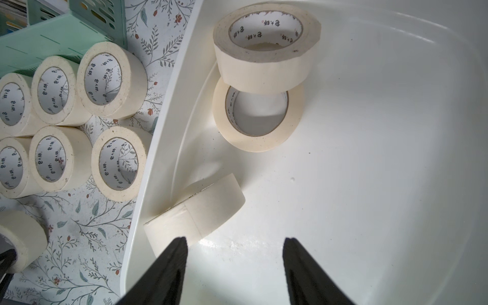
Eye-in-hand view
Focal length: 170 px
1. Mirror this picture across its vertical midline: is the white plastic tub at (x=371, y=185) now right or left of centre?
left
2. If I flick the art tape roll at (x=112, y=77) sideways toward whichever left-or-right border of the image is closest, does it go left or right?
left
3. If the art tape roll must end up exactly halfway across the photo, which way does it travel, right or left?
right
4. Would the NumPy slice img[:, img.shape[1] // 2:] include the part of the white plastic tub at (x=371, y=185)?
yes
